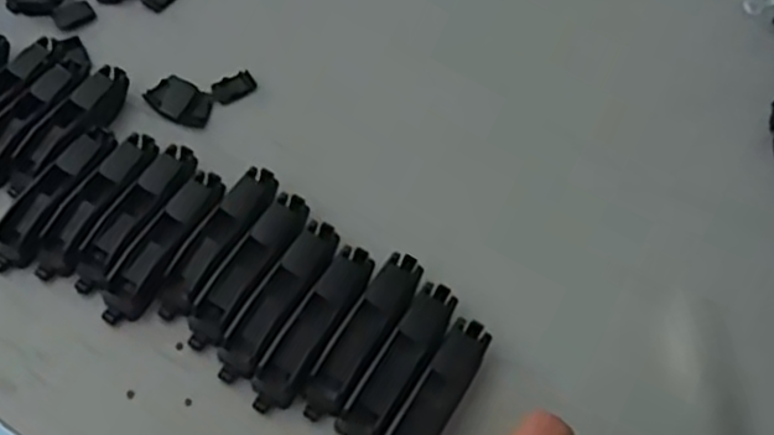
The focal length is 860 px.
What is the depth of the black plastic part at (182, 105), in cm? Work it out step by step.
Edges: (146, 90), (207, 121)
True size ~ 3.2 cm
Size in the image = sqrt((207 - 146)**2 + (121 - 90)**2) = 68 px
Distance from the camera = focal length * true size / size in the image = 860 * 3.2 / 68 = 40.5 cm
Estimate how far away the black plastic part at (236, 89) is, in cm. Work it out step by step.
Edges: (212, 97), (253, 78)
True size ~ 2.2 cm
Size in the image = sqrt((253 - 212)**2 + (97 - 78)**2) = 45 px
Distance from the camera = focal length * true size / size in the image = 860 * 2.2 / 45 = 42.0 cm
